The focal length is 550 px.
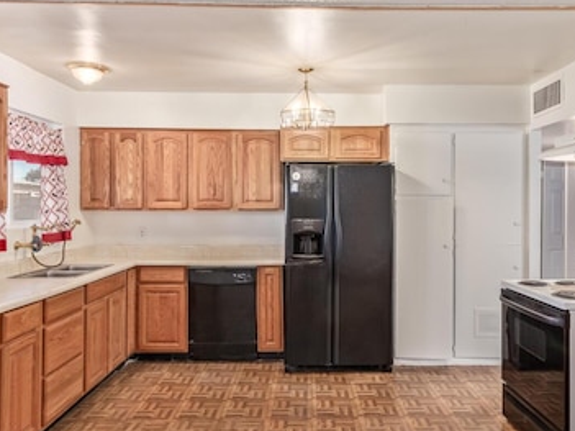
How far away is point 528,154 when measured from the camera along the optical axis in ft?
15.3

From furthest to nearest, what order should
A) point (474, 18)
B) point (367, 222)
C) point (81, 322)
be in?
point (367, 222) > point (81, 322) > point (474, 18)

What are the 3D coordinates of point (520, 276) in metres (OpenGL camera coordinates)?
(1.99, -0.52, -4.66)

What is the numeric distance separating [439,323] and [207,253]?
2.25 metres

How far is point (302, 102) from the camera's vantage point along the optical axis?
3989mm

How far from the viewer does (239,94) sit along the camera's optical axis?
5.13m

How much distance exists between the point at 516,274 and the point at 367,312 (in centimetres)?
133

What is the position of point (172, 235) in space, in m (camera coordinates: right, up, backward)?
(-1.11, -0.19, -5.43)

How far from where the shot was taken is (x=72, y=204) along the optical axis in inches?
201

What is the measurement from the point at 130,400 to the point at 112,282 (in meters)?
0.92

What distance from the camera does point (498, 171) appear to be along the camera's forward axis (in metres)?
4.69

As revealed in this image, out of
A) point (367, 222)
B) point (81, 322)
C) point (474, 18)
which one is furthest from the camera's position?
point (367, 222)

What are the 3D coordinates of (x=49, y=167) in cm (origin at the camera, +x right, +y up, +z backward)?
(-200, 40, -476)

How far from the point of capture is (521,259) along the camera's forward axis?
4679 mm

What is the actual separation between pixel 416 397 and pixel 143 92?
355 cm

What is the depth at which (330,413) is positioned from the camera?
3.66 metres

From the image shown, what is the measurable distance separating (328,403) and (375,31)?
8.12 ft

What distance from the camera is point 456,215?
4699 mm

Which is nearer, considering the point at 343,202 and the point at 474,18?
the point at 474,18

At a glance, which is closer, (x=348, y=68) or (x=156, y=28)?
(x=156, y=28)

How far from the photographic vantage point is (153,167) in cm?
512

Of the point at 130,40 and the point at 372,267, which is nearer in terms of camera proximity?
the point at 130,40

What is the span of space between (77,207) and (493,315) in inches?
151
